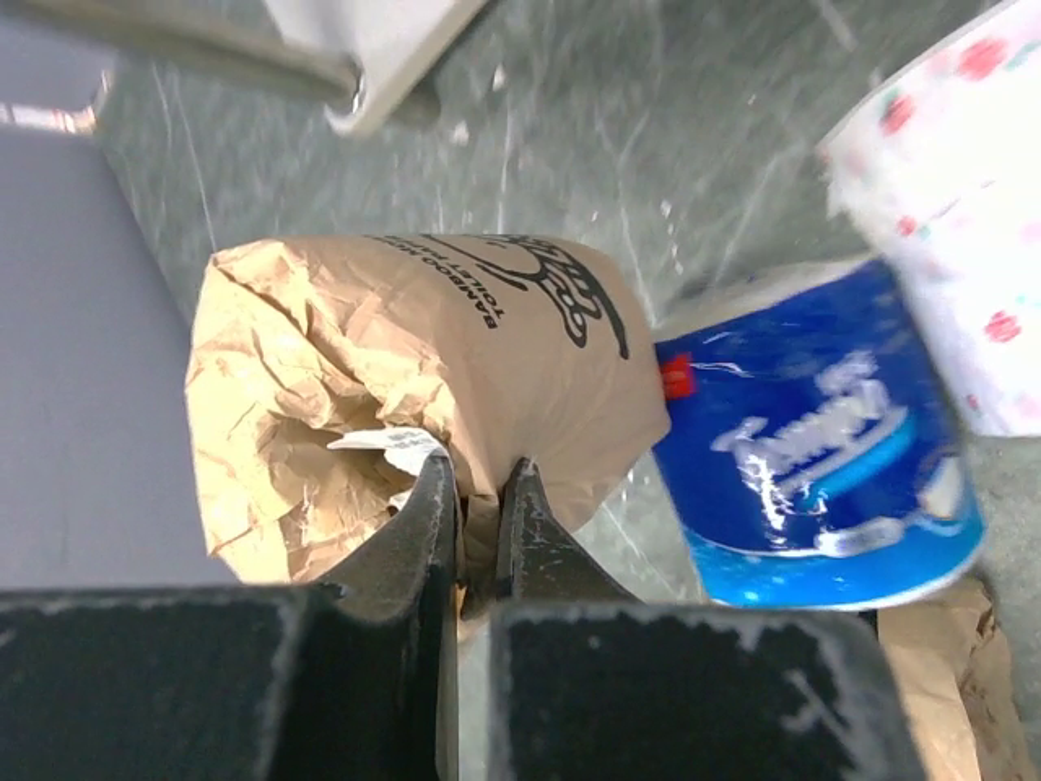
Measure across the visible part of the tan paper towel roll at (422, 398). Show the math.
Physical size ≈ 13.3 cm
Opposite edges: (190, 417), (661, 380)
Apparent size = √((661 - 190)² + (417 - 380)²) = 472 px
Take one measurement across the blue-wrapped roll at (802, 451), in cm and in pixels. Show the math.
Physical size ≈ 9.8 cm
Opposite edges: (672, 499), (947, 398)
Apparent size = √((947 - 672)² + (499 - 398)²) = 293 px
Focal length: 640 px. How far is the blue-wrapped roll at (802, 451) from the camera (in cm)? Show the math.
Distance from the camera = focal length · physical size / apparent size = 640 · 9.8 / 293 = 21.4 cm
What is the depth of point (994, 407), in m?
0.190
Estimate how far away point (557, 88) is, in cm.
33.9
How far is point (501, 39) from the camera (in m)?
0.350
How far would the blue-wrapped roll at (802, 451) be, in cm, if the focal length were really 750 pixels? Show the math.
Distance from the camera = focal length · physical size / apparent size = 750 · 9.8 / 293 = 25.1 cm
